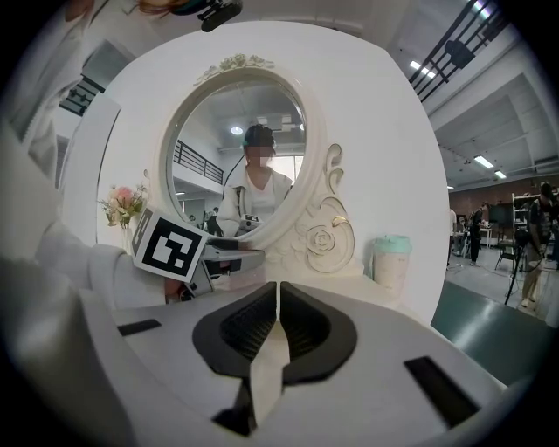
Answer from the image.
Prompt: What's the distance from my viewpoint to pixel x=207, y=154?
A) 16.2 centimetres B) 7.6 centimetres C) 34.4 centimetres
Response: C

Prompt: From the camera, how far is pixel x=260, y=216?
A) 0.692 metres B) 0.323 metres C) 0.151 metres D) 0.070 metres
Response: B

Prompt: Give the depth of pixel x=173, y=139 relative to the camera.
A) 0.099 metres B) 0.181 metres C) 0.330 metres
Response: C

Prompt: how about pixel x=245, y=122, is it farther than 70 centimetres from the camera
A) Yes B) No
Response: B

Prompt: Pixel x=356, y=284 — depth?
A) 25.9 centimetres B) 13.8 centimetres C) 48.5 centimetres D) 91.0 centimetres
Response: A

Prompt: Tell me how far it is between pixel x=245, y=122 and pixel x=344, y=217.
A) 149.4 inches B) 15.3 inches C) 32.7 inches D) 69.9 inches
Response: B

